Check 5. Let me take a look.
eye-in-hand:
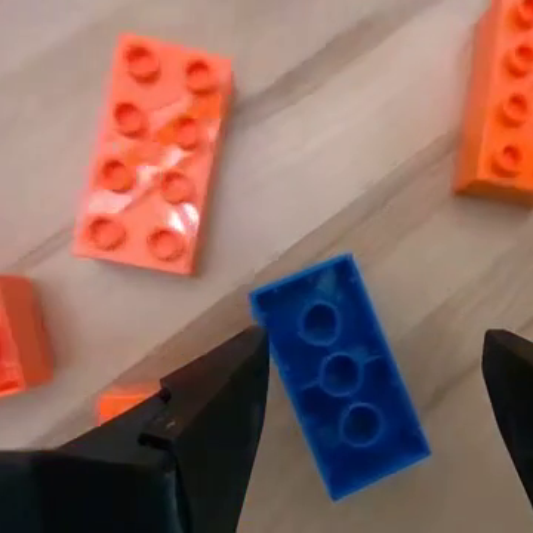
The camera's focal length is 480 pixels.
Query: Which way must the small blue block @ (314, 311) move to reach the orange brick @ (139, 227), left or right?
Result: Left
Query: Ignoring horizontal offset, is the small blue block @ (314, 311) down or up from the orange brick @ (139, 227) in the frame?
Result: Down
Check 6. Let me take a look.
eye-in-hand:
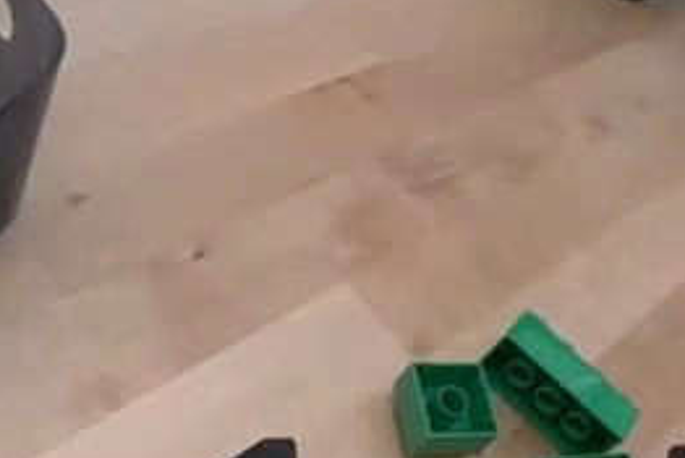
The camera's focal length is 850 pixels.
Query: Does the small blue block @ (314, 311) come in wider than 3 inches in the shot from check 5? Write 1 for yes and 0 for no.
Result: 0
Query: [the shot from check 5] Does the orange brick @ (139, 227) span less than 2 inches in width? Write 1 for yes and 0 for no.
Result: 1
